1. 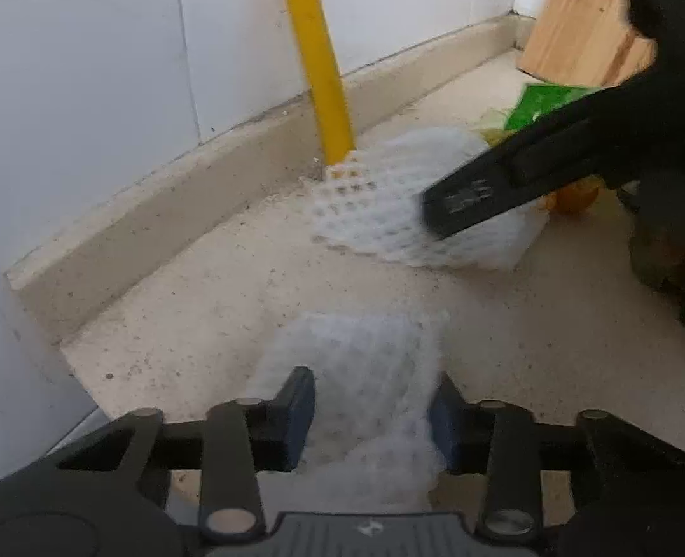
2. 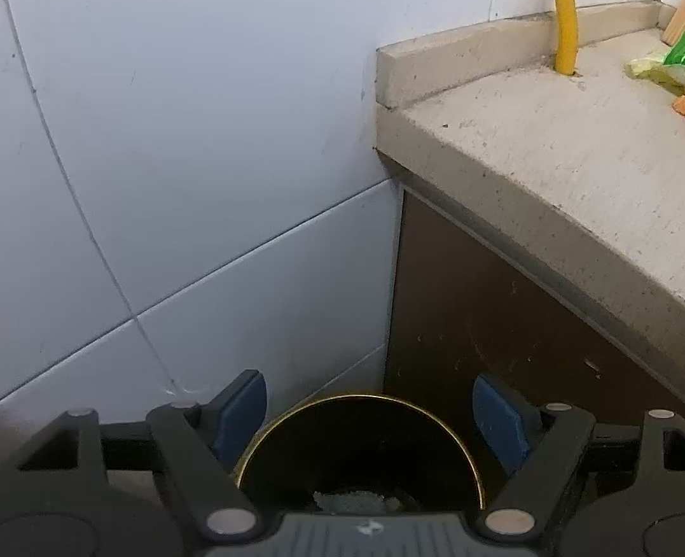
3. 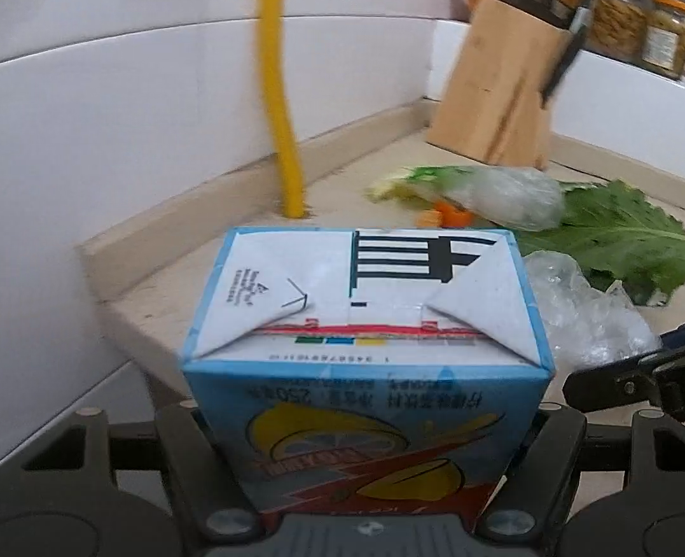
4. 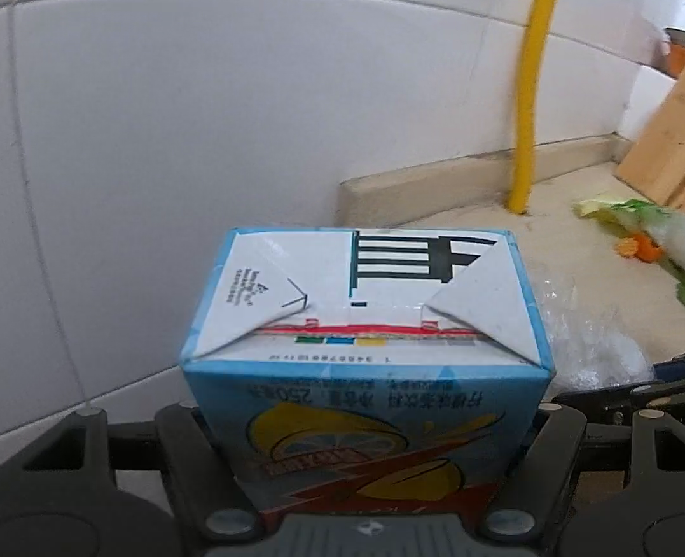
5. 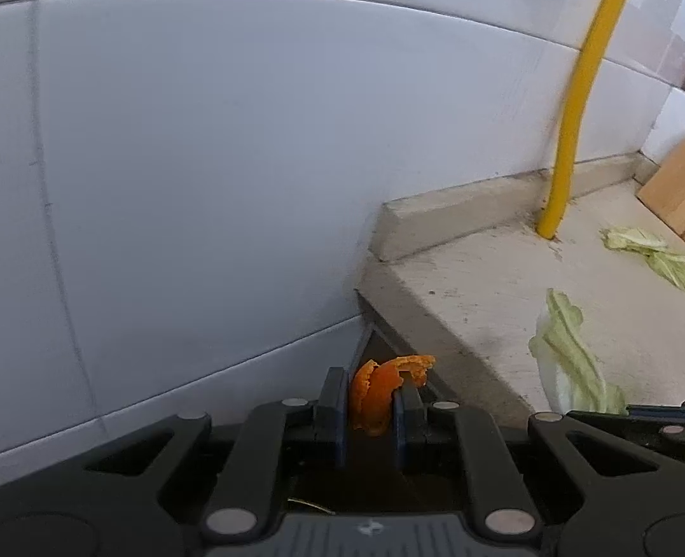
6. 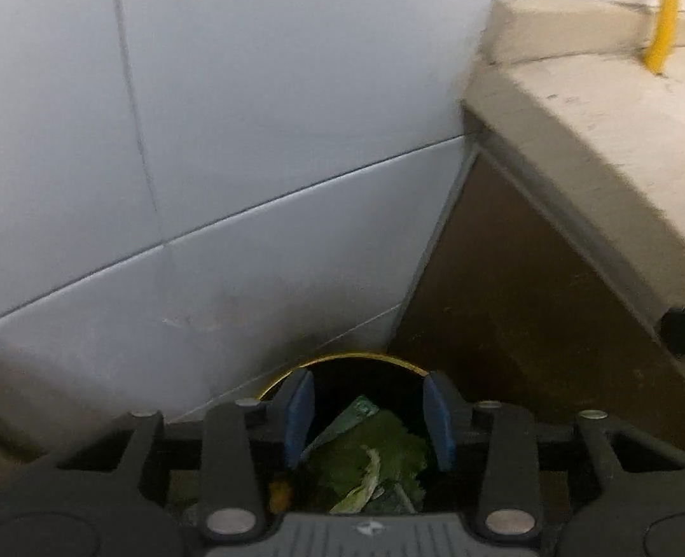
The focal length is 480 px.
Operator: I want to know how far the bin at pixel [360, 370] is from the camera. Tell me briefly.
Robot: About 0.462 meters from the camera.
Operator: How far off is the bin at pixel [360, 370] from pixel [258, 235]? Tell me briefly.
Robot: approx 0.218 meters
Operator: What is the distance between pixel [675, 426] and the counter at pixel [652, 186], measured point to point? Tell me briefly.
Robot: My estimate is 0.166 meters.
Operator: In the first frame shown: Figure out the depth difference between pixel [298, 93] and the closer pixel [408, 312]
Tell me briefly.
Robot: Close to 0.065 meters.
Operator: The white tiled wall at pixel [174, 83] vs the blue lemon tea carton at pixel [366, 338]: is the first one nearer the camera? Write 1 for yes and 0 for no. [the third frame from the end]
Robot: 0
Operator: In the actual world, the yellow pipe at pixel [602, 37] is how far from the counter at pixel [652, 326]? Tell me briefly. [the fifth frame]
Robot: I'd say 0.251 meters.
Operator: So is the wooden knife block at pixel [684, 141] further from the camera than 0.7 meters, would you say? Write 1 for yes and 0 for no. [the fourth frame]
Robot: 0
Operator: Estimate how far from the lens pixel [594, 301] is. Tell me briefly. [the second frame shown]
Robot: It's roughly 0.259 meters from the lens.
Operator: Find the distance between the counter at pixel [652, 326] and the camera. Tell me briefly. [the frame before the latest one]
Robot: 0.349 meters from the camera.
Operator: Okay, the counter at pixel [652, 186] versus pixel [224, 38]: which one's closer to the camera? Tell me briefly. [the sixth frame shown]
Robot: Closer: pixel [224, 38]
